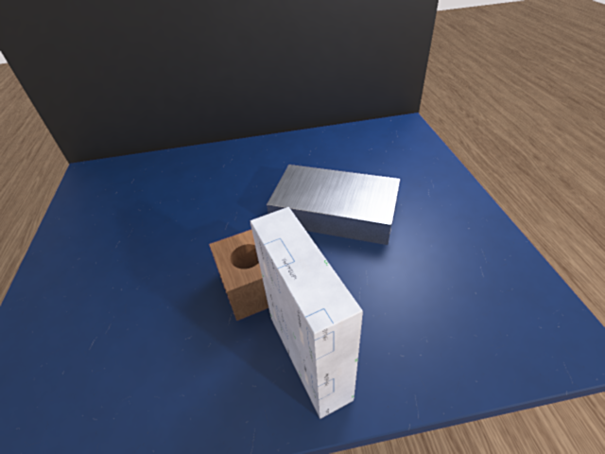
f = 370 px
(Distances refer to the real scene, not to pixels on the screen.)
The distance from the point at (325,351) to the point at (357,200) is 38.7cm.
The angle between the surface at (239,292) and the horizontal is 89 degrees.
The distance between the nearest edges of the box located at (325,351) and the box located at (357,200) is 16.8cm.
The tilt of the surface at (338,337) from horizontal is 90 degrees.
